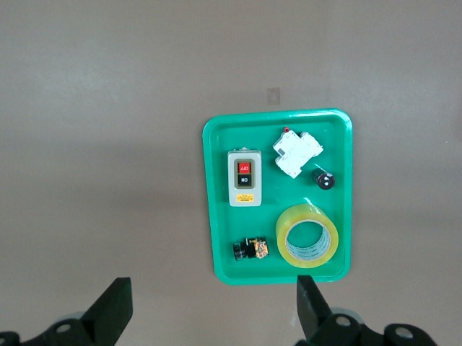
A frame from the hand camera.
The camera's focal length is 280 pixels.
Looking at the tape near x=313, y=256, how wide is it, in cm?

11.0 cm

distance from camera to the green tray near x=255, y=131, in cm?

51.5 cm

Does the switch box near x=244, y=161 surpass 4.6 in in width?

no

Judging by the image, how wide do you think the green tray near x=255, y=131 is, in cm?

26.3 cm

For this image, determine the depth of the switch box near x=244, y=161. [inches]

18.9 in

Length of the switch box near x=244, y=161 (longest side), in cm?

10.2 cm

